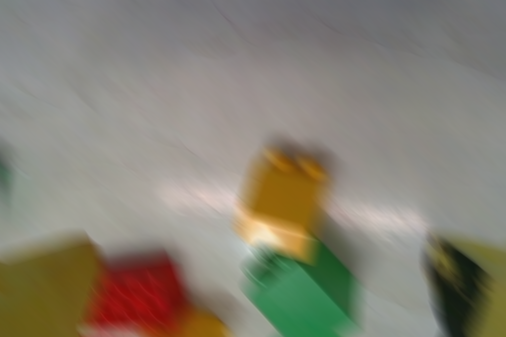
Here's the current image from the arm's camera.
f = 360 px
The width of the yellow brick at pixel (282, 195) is 31mm.
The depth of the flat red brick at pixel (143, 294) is 195mm.
